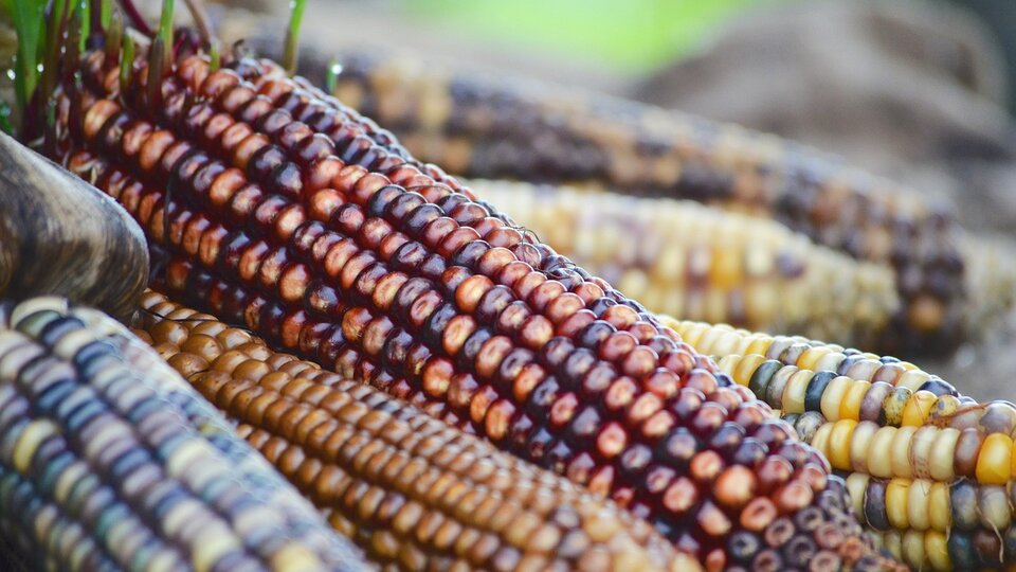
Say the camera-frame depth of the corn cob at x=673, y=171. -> ~36.9 cm.
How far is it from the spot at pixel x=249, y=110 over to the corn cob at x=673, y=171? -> ~15.1 cm.
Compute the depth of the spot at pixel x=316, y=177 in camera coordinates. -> ~23.4 cm.
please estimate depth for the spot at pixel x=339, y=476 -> ~21.3 cm.
